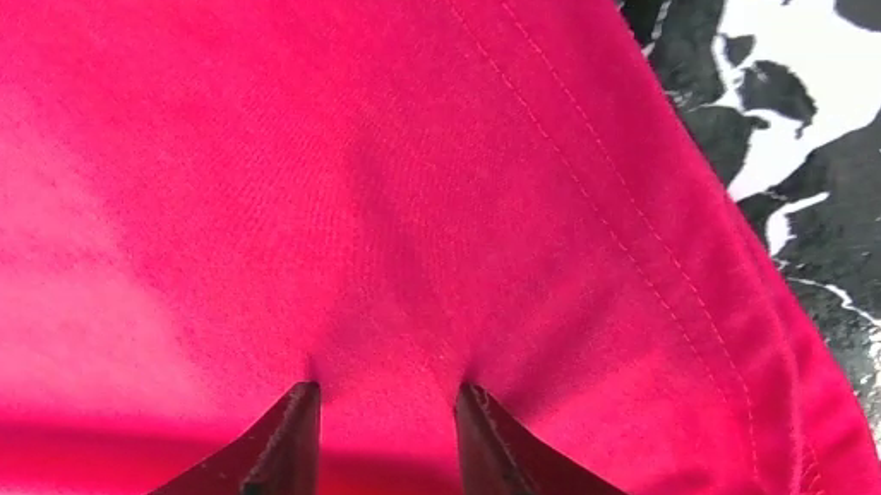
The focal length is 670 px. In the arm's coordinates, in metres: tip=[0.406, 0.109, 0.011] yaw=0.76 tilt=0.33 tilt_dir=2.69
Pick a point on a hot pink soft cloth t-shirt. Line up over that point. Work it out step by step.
Hot pink soft cloth t-shirt: at (187, 156)
Where the gripper would land: (386, 399)
Gap right in the picture ≈ -0.035 m
Gap up in the picture ≈ 0.056 m
Picture right, in the arm's axes = (cos(yaw), sin(yaw)) = (cos(0.76), sin(0.76)) = (0.725, 0.689)
Picture up, in the arm's axes = (-sin(yaw), cos(yaw)) = (-0.689, 0.725)
Move = gap right × picture right + gap up × picture up = -0.035 × (0.725, 0.689) + 0.056 × (-0.689, 0.725) = (-0.064, 0.016) m
Target = tip + move = (0.406, 0.109) + (-0.064, 0.016) = (0.342, 0.125) m
Distance to move = √((-0.064)² + 0.016²) = 0.066 m
Lined up before the move (within 0.02 m)? 0.066 ≥ 0.02, so no
